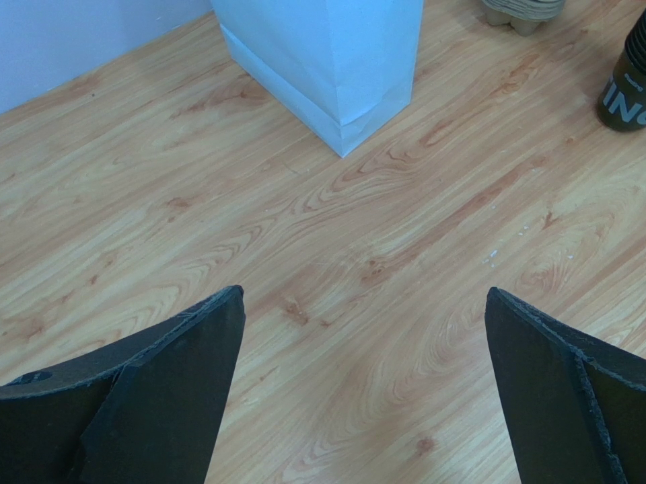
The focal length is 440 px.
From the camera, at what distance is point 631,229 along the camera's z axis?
0.43m

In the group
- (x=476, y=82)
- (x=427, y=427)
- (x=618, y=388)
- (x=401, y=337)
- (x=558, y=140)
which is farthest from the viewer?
(x=476, y=82)

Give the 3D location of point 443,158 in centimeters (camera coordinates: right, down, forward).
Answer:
(13.7, -9.5, 48.7)

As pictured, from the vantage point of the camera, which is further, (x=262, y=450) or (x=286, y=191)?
(x=286, y=191)

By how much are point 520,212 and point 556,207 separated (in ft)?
0.13

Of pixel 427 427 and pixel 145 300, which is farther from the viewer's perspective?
pixel 145 300

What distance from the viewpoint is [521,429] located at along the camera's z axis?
4.29 inches

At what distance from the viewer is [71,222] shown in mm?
497

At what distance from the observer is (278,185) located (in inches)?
19.38

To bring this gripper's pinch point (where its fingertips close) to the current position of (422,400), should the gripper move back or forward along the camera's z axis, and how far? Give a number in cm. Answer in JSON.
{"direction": "forward", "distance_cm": 24.0}

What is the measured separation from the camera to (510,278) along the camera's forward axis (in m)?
0.42

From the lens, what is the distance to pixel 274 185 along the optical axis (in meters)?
0.49

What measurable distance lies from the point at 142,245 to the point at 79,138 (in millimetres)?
170

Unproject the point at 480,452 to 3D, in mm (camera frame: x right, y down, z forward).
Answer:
(137, 184, 367)

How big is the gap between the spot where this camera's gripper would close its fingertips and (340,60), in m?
0.28

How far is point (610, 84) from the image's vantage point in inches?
17.75

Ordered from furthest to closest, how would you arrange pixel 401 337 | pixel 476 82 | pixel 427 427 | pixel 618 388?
pixel 476 82 → pixel 401 337 → pixel 427 427 → pixel 618 388

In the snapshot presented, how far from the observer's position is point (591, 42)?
538 mm

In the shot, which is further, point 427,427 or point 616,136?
point 616,136

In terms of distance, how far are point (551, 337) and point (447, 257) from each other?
0.35 meters

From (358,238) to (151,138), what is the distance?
10.84 inches

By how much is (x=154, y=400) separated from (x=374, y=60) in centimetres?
38.0

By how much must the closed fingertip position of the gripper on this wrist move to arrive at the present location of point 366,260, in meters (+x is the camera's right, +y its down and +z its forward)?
(0.031, -0.001, 0.299)

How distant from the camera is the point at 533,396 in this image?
0.10 m

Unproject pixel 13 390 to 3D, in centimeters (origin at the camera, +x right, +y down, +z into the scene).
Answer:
(-4.6, 2.2, 7.0)

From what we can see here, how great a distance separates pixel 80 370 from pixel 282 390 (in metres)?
0.34

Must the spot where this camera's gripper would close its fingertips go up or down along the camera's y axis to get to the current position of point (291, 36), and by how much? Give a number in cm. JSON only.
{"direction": "up", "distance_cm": 20.1}
